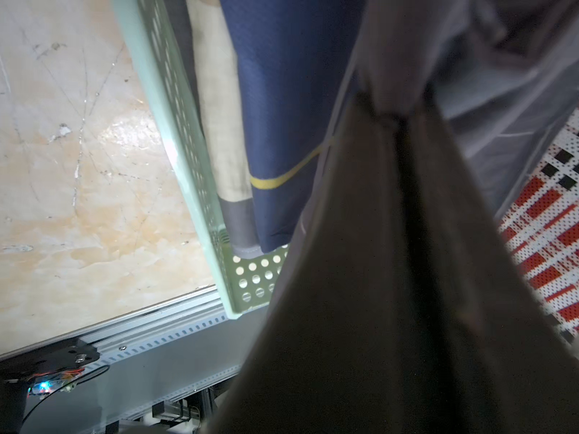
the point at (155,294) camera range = 10.8 inches
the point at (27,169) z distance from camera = 5.9 inches
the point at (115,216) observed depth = 7.9 inches
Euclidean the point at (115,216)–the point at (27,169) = 2.4 inches
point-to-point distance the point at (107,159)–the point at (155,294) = 6.4 inches
